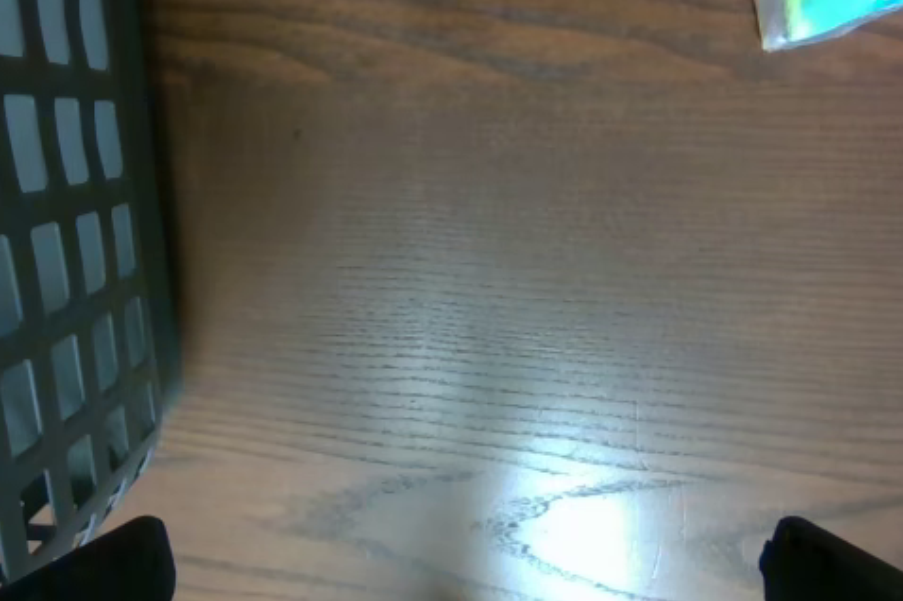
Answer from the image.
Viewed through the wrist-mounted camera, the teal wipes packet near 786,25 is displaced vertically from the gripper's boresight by 3 in up.
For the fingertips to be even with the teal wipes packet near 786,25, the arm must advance 6 in.
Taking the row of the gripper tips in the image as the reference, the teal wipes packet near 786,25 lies above it.
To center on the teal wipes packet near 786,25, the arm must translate right.
